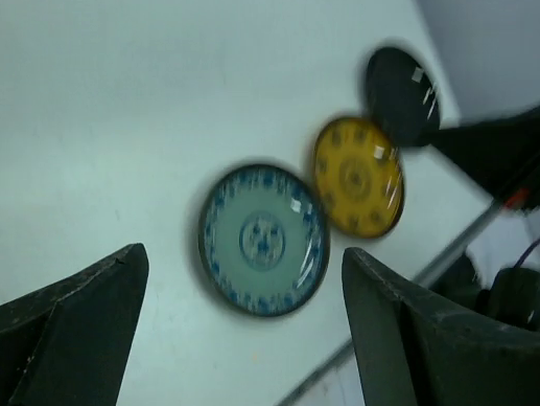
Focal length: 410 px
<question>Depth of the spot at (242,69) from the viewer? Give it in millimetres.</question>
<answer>431</answer>
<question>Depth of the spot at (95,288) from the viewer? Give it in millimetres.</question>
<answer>105</answer>
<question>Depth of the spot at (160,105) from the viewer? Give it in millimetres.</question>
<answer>370</answer>
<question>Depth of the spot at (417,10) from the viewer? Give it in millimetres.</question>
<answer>647</answer>
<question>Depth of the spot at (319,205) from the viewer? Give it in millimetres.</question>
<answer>441</answer>
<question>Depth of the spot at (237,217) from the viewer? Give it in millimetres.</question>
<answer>393</answer>
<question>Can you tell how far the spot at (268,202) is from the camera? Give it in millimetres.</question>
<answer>416</answer>
